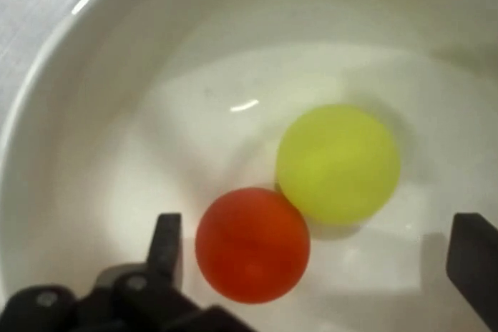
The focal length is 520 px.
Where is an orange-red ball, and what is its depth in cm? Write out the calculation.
Location: (251, 245)
Edges: (194, 245), (310, 245)
Size in the image = 310 − 194 = 116 px
True size ≈ 3.9 cm
Distance from the camera = focal length × true size ÷ size in the image = 520 × 3.9 ÷ 116 = 17.5 cm
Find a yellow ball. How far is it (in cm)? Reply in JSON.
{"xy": [339, 164], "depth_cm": 16.3}
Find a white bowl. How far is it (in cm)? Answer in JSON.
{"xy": [75, 42], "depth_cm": 13.4}
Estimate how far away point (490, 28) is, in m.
0.15
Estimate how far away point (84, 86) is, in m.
0.15
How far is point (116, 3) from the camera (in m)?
0.14
